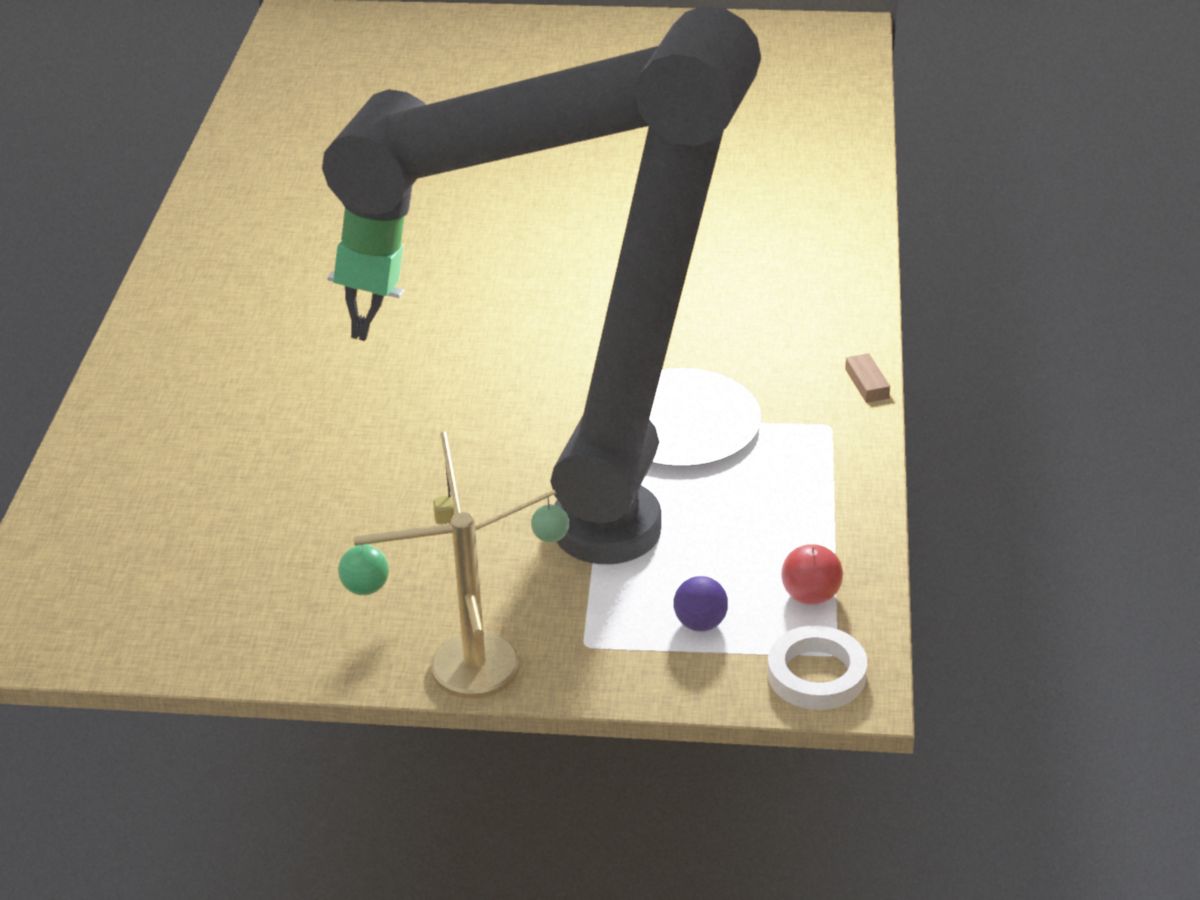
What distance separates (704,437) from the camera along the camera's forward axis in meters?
2.73

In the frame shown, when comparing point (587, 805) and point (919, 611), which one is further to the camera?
point (919, 611)

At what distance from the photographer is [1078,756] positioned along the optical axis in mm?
3376

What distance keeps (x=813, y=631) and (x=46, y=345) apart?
2481 millimetres

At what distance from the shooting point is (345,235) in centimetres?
244.2

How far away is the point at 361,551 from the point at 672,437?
609mm

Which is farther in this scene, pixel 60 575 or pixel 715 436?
pixel 715 436

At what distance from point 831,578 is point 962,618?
4.181 feet

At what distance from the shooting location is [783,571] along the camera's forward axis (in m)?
2.45

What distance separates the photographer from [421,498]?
2.65 m

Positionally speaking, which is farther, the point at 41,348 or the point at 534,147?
the point at 41,348

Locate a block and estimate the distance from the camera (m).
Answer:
(867,377), 2.797 m

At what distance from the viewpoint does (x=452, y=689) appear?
7.735 ft

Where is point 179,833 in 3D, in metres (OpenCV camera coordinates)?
(-0.678, 0.618, 3.291)

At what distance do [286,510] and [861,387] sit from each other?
2.610 feet

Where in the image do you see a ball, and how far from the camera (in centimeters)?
(549, 523), 226.3 centimeters

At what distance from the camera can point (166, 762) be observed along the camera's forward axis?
3.41 m

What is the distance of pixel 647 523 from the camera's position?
8.348ft

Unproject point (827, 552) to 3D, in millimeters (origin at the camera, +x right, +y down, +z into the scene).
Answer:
(273, 123, 2447)
